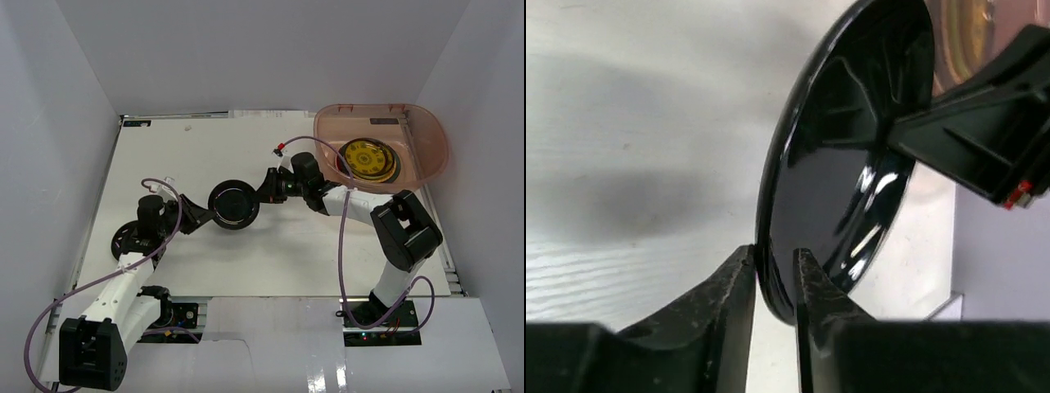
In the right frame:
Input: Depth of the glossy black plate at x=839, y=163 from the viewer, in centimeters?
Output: About 21.0 cm.
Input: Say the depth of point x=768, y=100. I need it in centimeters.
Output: About 32.5 cm.
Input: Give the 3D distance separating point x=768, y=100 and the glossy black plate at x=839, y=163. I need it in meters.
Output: About 0.135 m.
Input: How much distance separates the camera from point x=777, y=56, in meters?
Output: About 0.331 m.
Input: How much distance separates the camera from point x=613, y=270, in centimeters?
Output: About 22.6 cm.
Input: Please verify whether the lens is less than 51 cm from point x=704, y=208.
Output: Yep.
